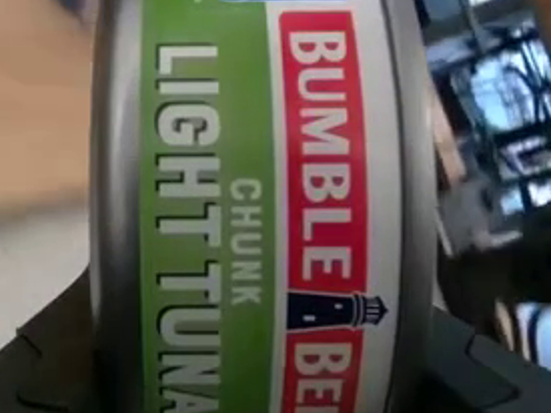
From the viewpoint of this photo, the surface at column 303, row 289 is 6.8cm away.
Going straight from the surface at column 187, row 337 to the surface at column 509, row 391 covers 3.1cm.
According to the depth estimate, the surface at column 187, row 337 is 6.8cm from the camera.
